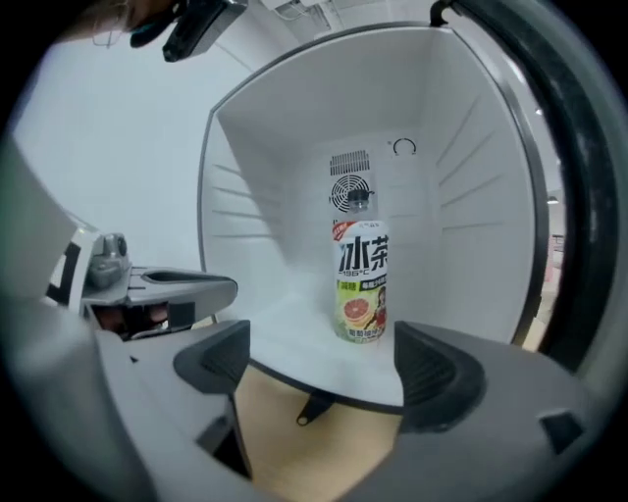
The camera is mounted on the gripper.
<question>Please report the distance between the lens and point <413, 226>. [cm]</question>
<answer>Approx. 25.4 cm.</answer>
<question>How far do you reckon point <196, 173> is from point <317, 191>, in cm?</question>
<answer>Approx. 26.1 cm.</answer>
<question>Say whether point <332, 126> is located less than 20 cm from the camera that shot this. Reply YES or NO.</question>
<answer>NO.</answer>
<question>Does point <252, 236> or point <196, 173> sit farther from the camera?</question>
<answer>Point <252, 236>.</answer>
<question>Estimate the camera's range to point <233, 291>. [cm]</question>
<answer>Approx. 14.1 cm.</answer>
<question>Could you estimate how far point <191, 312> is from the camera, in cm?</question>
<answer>Approx. 9.2 cm.</answer>
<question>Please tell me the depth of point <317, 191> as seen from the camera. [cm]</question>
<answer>Approx. 32.8 cm.</answer>
